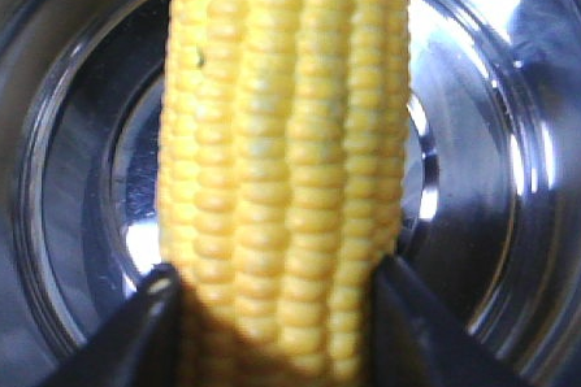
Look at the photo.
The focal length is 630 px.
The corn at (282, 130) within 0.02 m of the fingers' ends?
nope

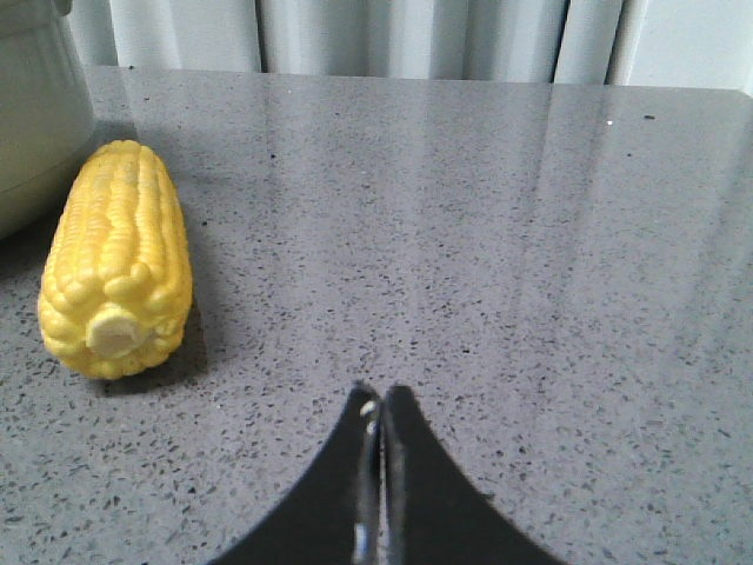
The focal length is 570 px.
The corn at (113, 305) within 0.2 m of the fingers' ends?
yep

